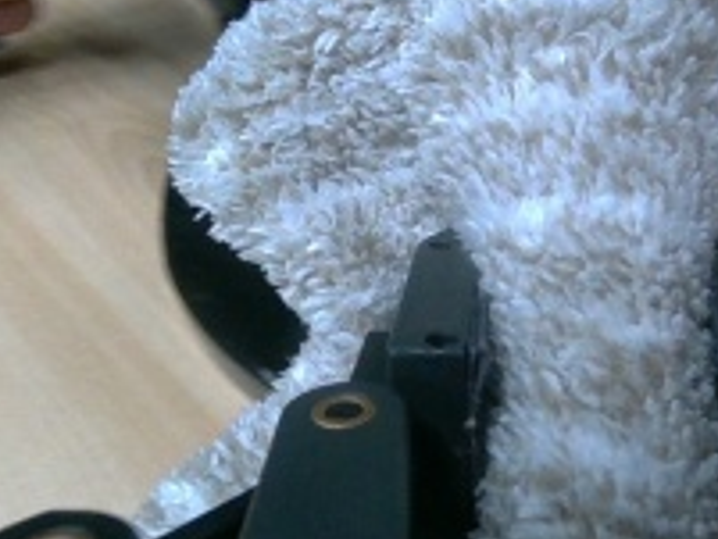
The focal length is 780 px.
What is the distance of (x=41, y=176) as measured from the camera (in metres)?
0.32

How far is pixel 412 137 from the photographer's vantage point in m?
0.15

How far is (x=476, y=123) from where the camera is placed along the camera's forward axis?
4.98 inches

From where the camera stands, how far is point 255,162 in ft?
0.56

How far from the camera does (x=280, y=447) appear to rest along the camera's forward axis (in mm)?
69

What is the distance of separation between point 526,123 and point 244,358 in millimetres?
126

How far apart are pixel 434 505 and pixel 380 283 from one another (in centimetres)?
6.6

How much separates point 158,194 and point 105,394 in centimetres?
8.9

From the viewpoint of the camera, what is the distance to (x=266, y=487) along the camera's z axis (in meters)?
0.06

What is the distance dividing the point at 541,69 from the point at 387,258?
4.4 cm

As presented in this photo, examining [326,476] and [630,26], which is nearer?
[326,476]

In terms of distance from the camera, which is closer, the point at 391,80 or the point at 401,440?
the point at 401,440

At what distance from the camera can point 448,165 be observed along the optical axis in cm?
12.9

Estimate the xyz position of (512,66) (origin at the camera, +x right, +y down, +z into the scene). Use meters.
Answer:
(0.027, -0.035, 0.131)

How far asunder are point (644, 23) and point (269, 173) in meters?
0.08

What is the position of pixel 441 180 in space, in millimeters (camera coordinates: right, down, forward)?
(14, -15, 132)

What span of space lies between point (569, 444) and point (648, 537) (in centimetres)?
1.2

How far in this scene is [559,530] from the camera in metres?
0.08

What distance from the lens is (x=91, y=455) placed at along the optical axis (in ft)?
0.75

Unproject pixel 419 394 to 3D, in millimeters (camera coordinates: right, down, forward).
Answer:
(6, 13, 79)

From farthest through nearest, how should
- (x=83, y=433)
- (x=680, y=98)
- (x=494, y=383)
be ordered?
1. (x=83, y=433)
2. (x=680, y=98)
3. (x=494, y=383)

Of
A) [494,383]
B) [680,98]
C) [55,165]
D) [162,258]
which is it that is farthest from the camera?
[55,165]

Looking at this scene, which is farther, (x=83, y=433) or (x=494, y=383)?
(x=83, y=433)
